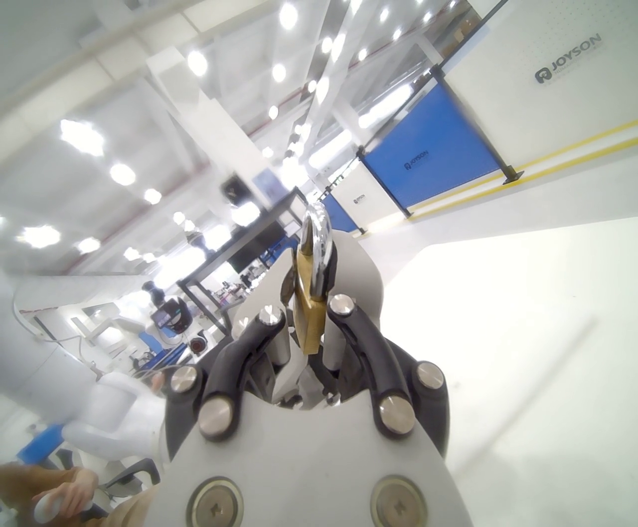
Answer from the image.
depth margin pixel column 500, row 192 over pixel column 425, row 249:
1.25 meters
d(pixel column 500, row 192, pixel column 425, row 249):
1.81 meters
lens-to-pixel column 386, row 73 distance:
5.50 meters
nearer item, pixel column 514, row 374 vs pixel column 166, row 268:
Pixel column 514, row 374
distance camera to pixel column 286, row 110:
5.27 meters
